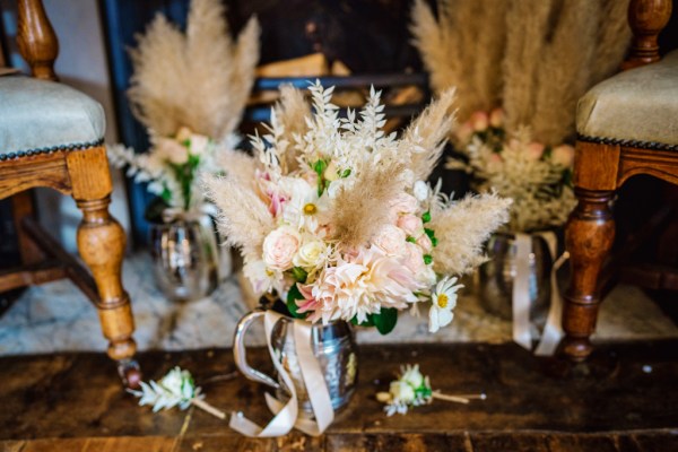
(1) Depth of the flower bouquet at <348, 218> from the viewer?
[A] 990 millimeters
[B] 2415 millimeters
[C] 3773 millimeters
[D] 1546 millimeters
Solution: [A]
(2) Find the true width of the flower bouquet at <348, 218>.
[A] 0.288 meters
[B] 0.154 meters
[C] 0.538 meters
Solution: [A]
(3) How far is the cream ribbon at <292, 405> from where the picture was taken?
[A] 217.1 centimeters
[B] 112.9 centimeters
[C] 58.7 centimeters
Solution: [B]
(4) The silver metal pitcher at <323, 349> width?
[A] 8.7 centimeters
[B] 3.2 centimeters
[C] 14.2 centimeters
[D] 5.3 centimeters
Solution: [C]
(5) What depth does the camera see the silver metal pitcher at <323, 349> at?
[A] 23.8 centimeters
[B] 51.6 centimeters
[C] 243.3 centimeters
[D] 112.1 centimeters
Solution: [D]
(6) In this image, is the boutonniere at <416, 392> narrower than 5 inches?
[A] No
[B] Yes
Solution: [B]
